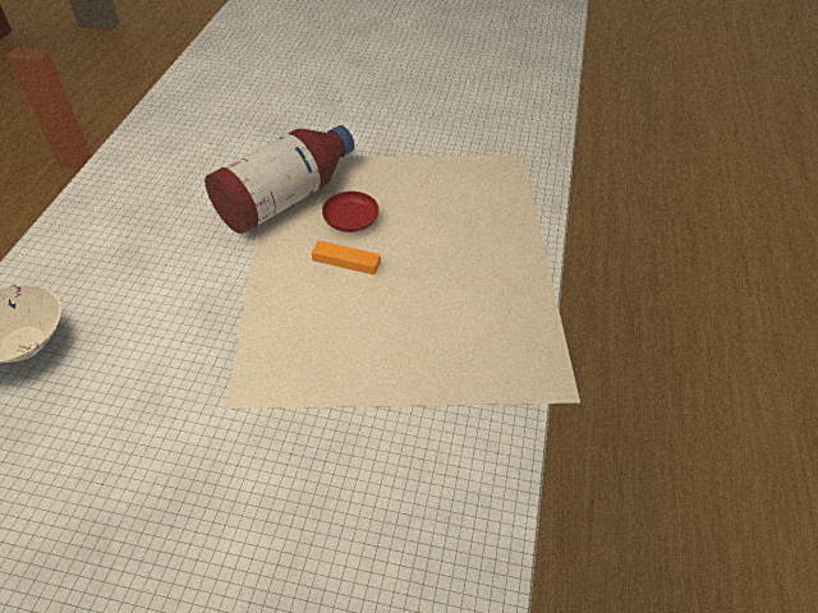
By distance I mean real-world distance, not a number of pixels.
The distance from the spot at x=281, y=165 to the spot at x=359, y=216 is 0.090 m.
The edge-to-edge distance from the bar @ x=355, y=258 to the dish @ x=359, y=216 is 0.021 m.
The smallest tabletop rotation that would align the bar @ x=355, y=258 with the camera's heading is 74 deg.
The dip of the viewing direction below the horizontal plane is 49 deg.
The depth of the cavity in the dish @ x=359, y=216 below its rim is 0.009 m.
